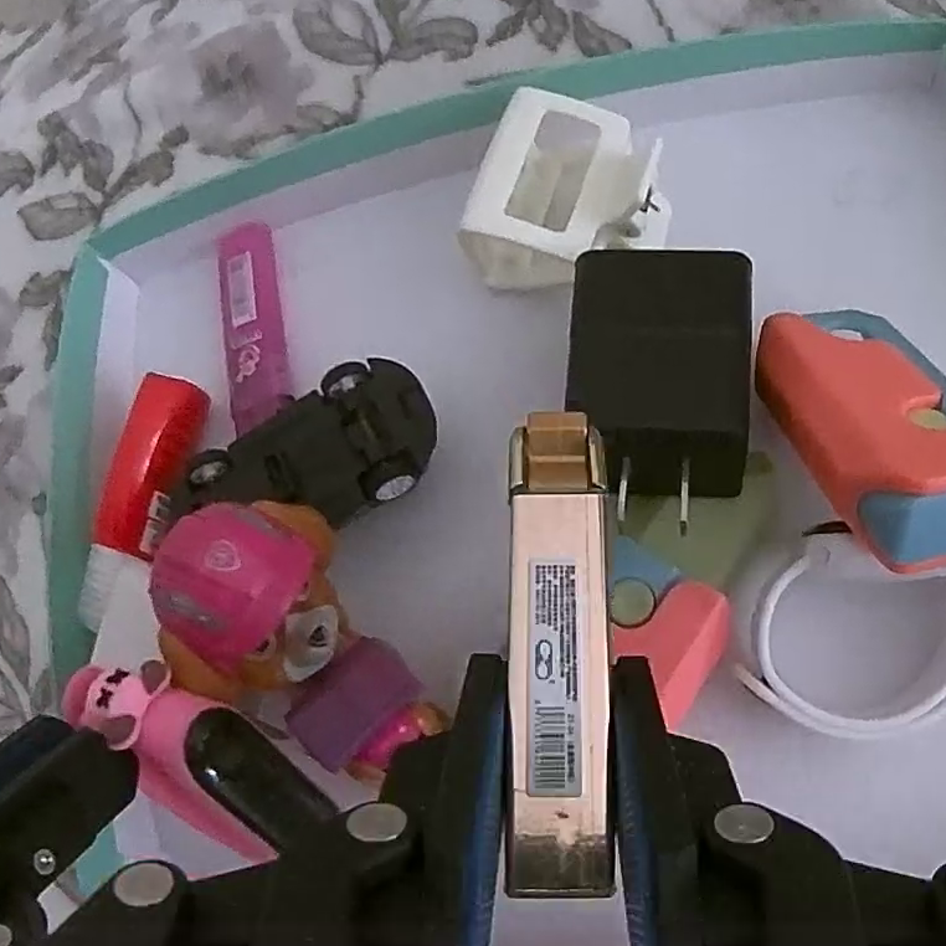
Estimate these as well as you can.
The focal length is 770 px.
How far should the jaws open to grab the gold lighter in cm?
A grasp on the gold lighter requires a jaw opening of about 1.5 cm.
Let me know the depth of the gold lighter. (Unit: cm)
The gold lighter appears at a camera distance of 11.1 cm.
